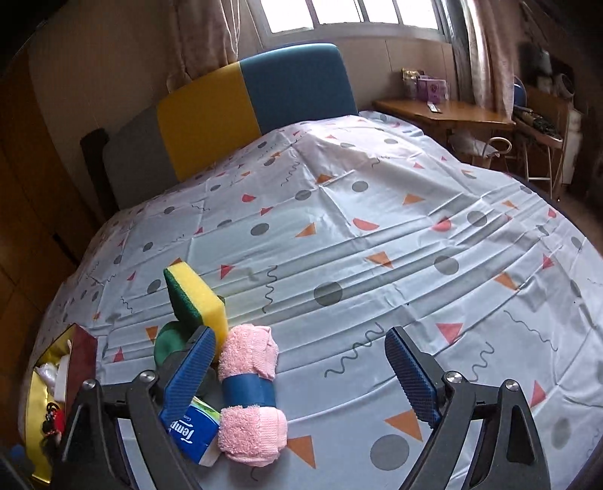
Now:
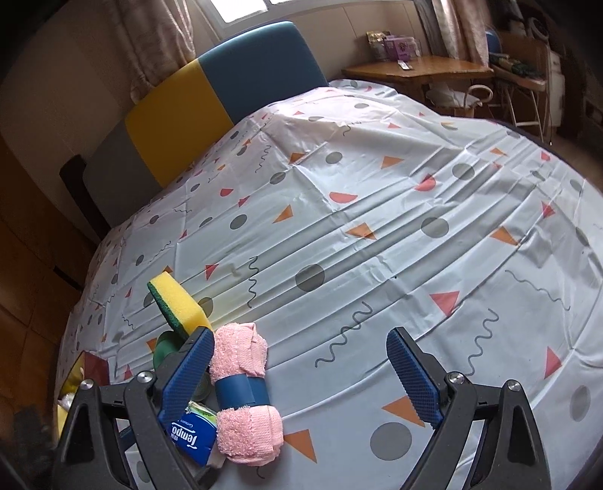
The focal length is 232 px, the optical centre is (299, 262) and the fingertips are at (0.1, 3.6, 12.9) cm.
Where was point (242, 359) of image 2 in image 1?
[256, 359]
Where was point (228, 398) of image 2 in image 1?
[237, 395]
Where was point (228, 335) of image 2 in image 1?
[244, 334]
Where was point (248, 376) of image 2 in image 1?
[259, 376]
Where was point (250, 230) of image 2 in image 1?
[270, 240]
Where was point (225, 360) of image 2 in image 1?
[239, 358]
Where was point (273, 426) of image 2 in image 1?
[279, 428]
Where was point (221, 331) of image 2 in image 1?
[237, 329]
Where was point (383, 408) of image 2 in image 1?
[385, 420]
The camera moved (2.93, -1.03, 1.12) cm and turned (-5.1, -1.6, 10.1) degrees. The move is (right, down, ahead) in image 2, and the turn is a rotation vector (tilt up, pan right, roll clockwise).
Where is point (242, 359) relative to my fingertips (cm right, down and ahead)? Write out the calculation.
In image 1: (256, 359)
Lens distortion: too large to triangulate
Estimated depth ≈ 17.4 cm
Right of the camera ≈ -4.7 cm
Down from the camera ≈ 7.9 cm
Offset = (right, down, depth) − fingertips = (-4.7, 7.9, 17.4) − (0.1, 3.6, 12.9) = (-4.8, 4.3, 4.5) cm
Between the fingers? no
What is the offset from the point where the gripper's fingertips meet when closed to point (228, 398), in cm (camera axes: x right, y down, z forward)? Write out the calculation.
In image 1: (237, 395)
Lens distortion: too large to triangulate
Estimated depth ≈ 15.3 cm
Right of the camera ≈ -5.6 cm
Down from the camera ≈ 10.6 cm
Offset = (right, down, depth) − fingertips = (-5.6, 10.6, 15.3) − (0.1, 3.6, 12.9) = (-5.7, 7.0, 2.4) cm
Between the fingers? no
